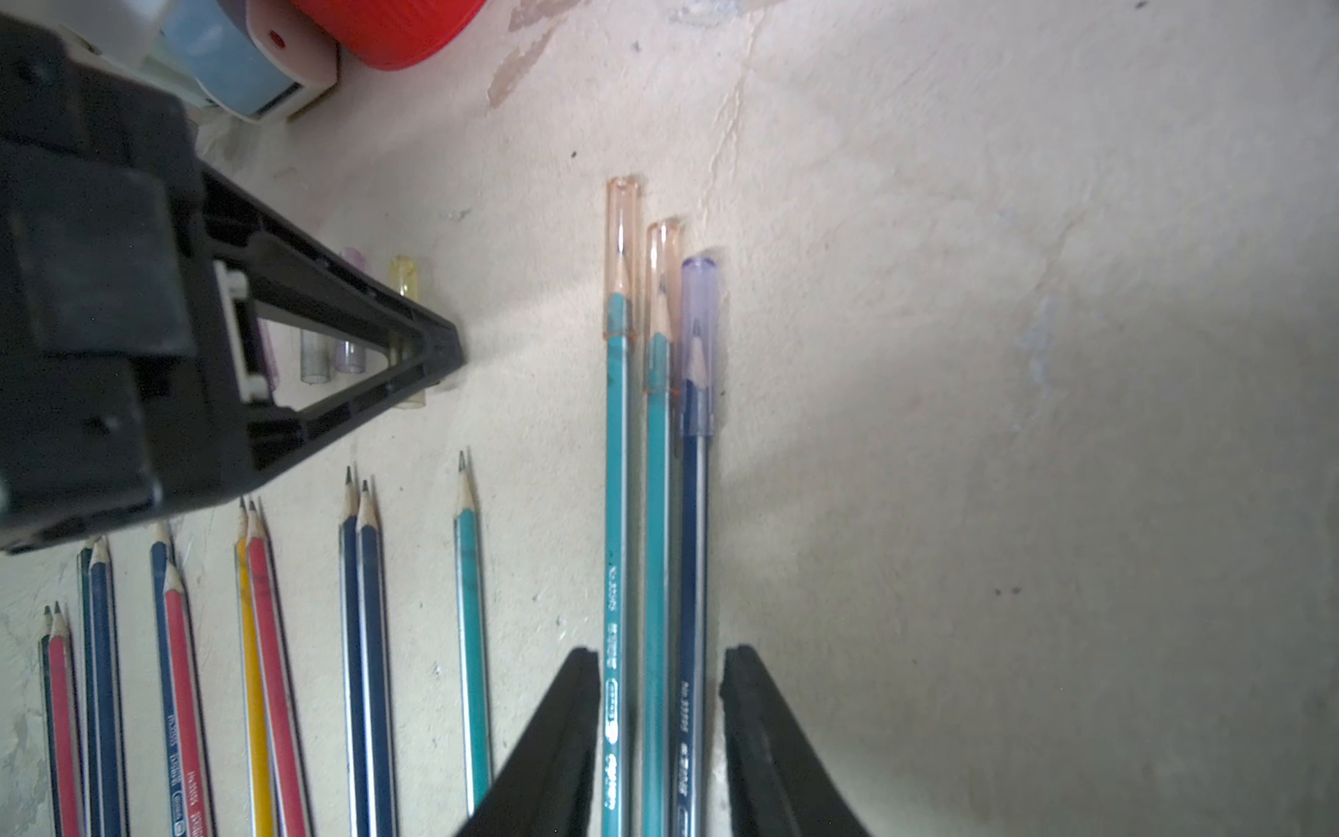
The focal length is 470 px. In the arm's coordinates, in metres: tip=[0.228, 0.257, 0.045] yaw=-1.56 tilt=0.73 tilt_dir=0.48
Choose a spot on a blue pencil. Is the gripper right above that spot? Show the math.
Blue pencil: at (369, 530)
Where the gripper would land: (707, 643)
Error right in the image ≈ -0.127 m
Error up in the image ≈ 0.024 m
Image right, in the arm's axes = (cos(yaw), sin(yaw)) = (cos(-1.56), sin(-1.56)) = (0.011, -1.000)
Image up, in the arm's axes = (-sin(yaw), cos(yaw)) = (1.000, 0.011)
Move = error right * image right + error up * image up = -0.127 * (0.011, -1.000) + 0.024 * (1.000, 0.011) = (0.023, 0.127) m
Goal = tip + move = (0.228, 0.257) + (0.023, 0.127) = (0.251, 0.384) m
Length of the move = sqrt(0.023^2 + 0.127^2) = 0.129 m
Lined up (within 0.02 m)? 0.129 >= 0.02, so no
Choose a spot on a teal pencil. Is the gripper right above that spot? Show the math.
Teal pencil: at (467, 521)
Where the gripper would land: (707, 643)
Error right in the image ≈ -0.082 m
Error up in the image ≈ 0.028 m
Image right, in the arm's axes = (cos(yaw), sin(yaw)) = (cos(-1.56), sin(-1.56)) = (0.011, -1.000)
Image up, in the arm's axes = (-sin(yaw), cos(yaw)) = (1.000, 0.011)
Move = error right * image right + error up * image up = -0.082 * (0.011, -1.000) + 0.028 * (1.000, 0.011) = (0.027, 0.082) m
Goal = tip + move = (0.228, 0.257) + (0.027, 0.082) = (0.255, 0.339) m
Length of the move = sqrt(0.027^2 + 0.082^2) = 0.086 m
Lined up (within 0.02 m)? 0.086 >= 0.02, so no
